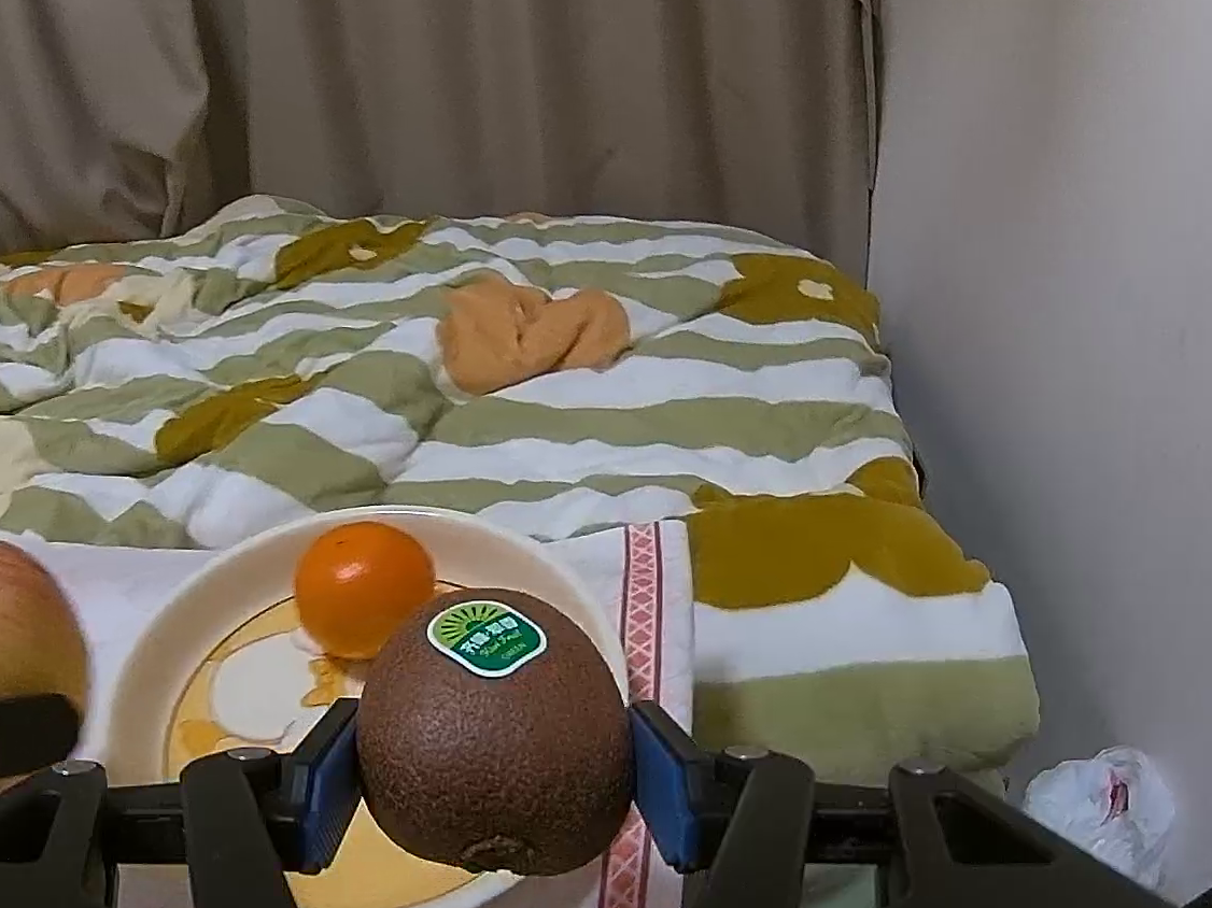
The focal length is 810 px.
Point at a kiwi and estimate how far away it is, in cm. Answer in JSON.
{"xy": [494, 720], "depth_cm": 11.8}
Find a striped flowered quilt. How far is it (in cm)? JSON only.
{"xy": [213, 385], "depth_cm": 90.4}
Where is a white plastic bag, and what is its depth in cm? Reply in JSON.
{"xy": [1111, 803], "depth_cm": 47.1}
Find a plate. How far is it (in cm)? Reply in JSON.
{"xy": [225, 667], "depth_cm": 33.4}
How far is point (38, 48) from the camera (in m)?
1.097
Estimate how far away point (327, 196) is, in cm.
139.7
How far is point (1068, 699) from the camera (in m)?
0.625
